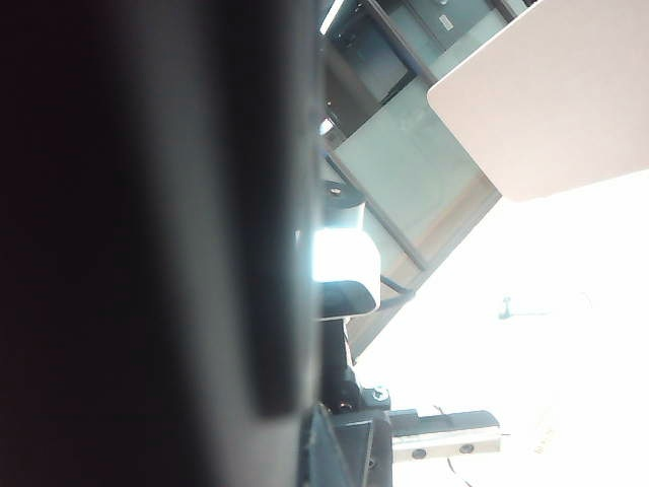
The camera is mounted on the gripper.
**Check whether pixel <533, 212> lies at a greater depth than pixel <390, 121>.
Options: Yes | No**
No

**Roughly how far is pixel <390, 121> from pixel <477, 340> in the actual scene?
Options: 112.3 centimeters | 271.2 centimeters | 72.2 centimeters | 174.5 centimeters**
271.2 centimeters

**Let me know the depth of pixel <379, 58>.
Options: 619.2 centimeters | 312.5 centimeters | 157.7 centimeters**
312.5 centimeters

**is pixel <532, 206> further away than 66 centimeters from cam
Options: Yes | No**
Yes

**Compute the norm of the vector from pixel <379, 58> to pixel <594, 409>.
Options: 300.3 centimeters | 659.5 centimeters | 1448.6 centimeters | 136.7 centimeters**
300.3 centimeters

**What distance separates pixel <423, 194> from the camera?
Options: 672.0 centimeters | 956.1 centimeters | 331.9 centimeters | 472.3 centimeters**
331.9 centimeters

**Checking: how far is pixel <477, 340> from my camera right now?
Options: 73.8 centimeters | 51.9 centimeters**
73.8 centimeters

